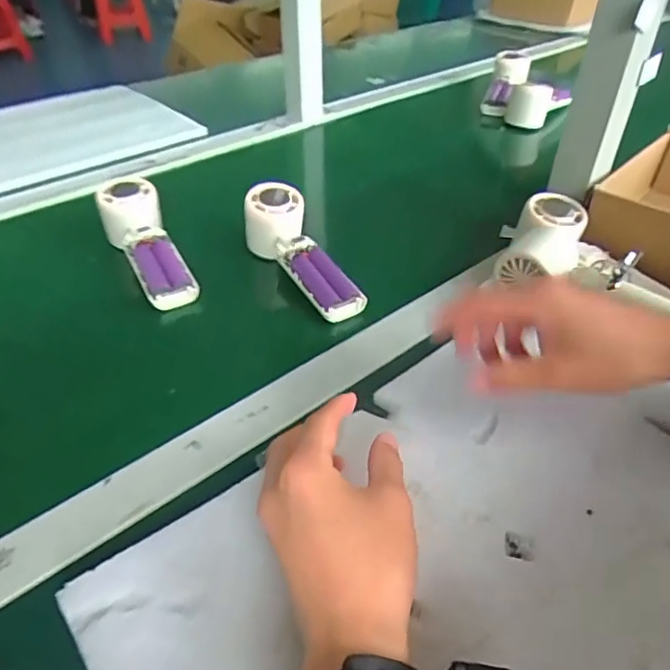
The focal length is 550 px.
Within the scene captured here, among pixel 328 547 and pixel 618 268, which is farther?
pixel 618 268

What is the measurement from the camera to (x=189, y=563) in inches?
11.86

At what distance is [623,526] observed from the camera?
0.32 meters

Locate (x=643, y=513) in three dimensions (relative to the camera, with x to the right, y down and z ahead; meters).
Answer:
(0.182, 0.106, 0.326)

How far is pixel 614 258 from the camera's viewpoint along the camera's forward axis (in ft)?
1.67

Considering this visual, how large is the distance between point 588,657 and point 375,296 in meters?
0.85

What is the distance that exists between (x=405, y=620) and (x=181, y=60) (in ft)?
5.17

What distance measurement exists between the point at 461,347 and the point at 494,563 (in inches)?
5.86

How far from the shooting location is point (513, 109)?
0.84 meters

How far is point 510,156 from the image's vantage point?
0.89 m

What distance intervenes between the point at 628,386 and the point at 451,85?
2.796 feet

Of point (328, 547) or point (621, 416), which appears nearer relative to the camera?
point (328, 547)

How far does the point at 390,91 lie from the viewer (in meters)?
0.97

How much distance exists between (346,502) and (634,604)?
164 mm

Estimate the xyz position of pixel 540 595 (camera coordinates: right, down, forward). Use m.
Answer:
(0.109, 0.139, 0.293)

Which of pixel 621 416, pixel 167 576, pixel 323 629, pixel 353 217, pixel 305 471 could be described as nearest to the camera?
pixel 323 629

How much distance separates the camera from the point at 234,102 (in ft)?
4.09

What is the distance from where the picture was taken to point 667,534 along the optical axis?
1.032ft

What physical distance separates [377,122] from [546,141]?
26.9 cm

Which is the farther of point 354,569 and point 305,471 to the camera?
point 305,471

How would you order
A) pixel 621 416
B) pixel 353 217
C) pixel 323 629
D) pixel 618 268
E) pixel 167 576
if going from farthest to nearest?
1. pixel 353 217
2. pixel 618 268
3. pixel 621 416
4. pixel 167 576
5. pixel 323 629

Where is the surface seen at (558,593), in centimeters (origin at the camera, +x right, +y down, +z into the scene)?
(11.9, 13.8, 29.4)

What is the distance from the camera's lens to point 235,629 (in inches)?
10.96
